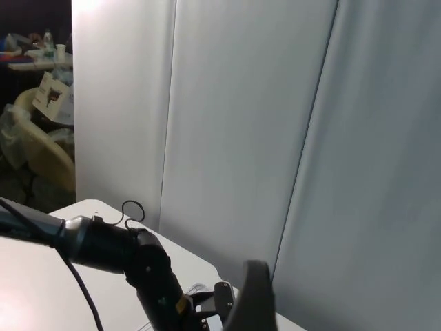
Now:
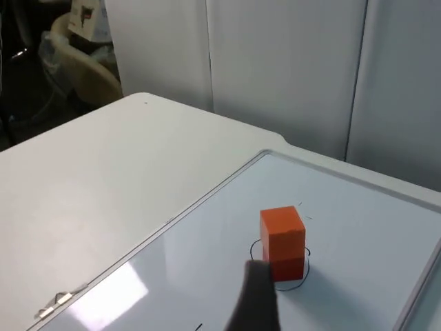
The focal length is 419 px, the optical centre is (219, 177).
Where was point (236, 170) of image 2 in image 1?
hidden
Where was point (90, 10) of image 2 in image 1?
[58, 94]
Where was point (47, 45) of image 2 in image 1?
[8, 118]
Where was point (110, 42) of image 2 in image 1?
[72, 126]
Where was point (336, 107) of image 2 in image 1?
[264, 253]
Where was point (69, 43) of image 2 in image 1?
[31, 119]
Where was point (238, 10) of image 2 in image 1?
[192, 155]
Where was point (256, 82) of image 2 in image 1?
[200, 214]
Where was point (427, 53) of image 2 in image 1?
[337, 233]
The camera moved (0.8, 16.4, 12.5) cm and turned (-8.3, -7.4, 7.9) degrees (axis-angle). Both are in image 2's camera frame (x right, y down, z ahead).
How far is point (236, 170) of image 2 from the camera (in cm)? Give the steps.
In image 1: hidden, so can't triangulate
Depth ~ 85.2 cm
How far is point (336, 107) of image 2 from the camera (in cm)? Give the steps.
In image 1: (264, 253)
Lens distortion: small
Without the rotation = (264, 253) rotated by (8.3, 7.4, -7.9) degrees = (325, 182)
Disparity in y = 182 - 107 = 75 px
Pixels from centre = 182 - 177 = 5 px
Depth = (focal length * move down - pixels from centre * move ahead) / disparity = (419 * 16.4 - 5 * 12.5) / 75 = (6871.6 - 62.5) / 75 = 6809.1 / 75 = 90.8 cm
